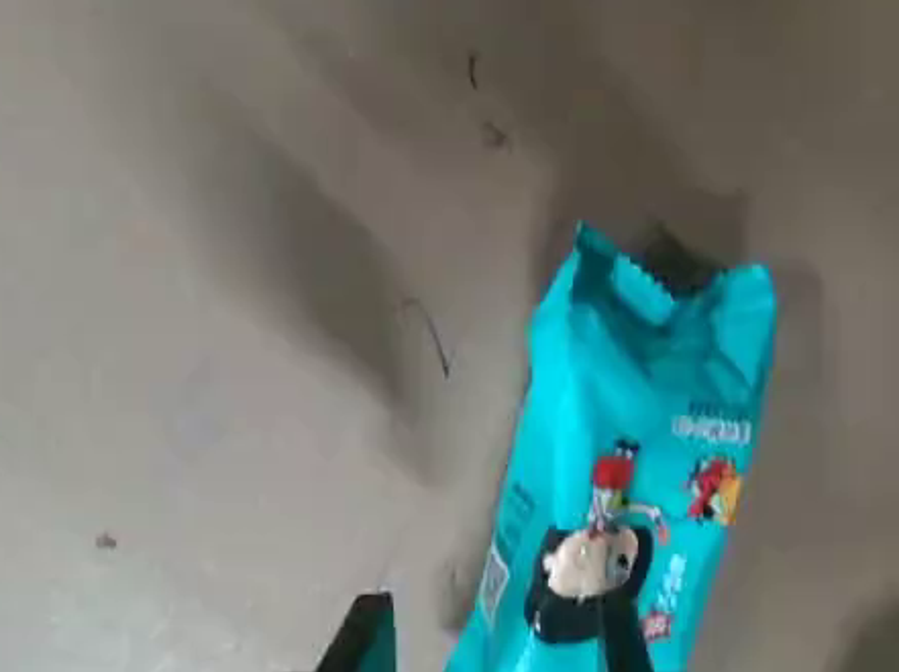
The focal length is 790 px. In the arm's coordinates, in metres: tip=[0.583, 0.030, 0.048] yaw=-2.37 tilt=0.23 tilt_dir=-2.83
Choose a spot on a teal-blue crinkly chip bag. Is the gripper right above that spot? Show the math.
Teal-blue crinkly chip bag: at (614, 542)
Going straight down, the gripper lands at: (483, 573)
Error right in the image ≈ 0.026 m
Error up in the image ≈ 0.012 m
Image right, in the arm's axes = (cos(yaw), sin(yaw)) = (cos(-2.37), sin(-2.37)) = (-0.717, -0.697)
Image up, in the arm's axes = (-sin(yaw), cos(yaw)) = (0.697, -0.717)
Move = error right × image right + error up × image up = 0.026 × (-0.717, -0.697) + 0.012 × (0.697, -0.717) = (-0.010, -0.027) m
Goal = tip + move = (0.583, 0.030) + (-0.010, -0.027) = (0.573, 0.003) m
Distance to move = √((-0.010)² + (-0.027)²) = 0.029 m
Lined up (within 0.02 m)? 0.029 ≥ 0.02, so no
